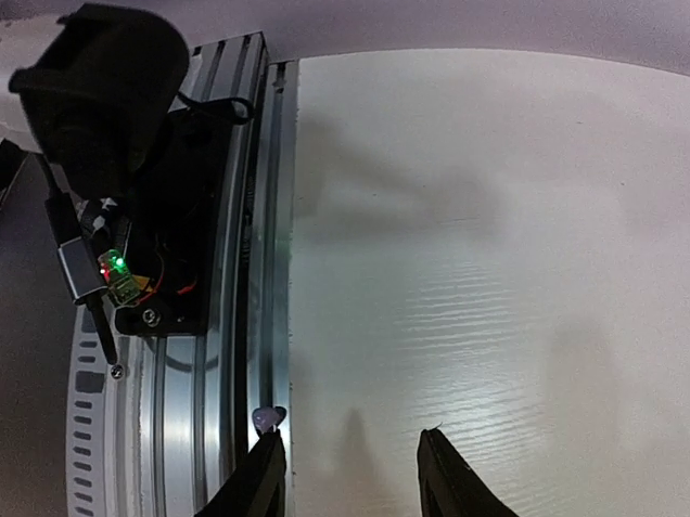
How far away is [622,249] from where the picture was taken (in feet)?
0.68

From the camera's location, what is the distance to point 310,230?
238 millimetres

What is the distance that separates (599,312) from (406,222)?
5.50 inches

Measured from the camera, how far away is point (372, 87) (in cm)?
28.8

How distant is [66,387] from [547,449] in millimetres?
319

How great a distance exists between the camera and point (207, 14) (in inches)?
12.43

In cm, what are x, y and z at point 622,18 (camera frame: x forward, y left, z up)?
(29.3, -33.5, 29.0)

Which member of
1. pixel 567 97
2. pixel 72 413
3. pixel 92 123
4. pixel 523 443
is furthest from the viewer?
pixel 567 97

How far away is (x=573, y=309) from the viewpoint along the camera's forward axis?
19.8cm

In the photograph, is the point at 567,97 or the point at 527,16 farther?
the point at 527,16

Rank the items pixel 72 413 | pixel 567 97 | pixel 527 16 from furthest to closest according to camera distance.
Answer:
pixel 527 16, pixel 567 97, pixel 72 413

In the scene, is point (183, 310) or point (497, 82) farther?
point (497, 82)

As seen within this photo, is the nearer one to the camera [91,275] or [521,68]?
[91,275]

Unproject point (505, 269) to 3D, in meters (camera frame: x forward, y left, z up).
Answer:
(0.213, -0.098, -0.007)

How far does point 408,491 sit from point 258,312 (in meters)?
0.14

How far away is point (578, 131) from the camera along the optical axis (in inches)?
9.92

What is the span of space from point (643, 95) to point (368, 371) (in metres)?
0.38

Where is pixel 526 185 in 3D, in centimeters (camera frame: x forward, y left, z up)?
(23.6, -12.8, 5.1)

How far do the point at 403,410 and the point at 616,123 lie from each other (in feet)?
0.99

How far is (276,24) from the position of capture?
1.108 feet

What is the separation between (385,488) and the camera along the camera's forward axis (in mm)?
171

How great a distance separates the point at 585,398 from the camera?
0.17 metres

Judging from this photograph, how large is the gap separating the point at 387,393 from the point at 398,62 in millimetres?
275
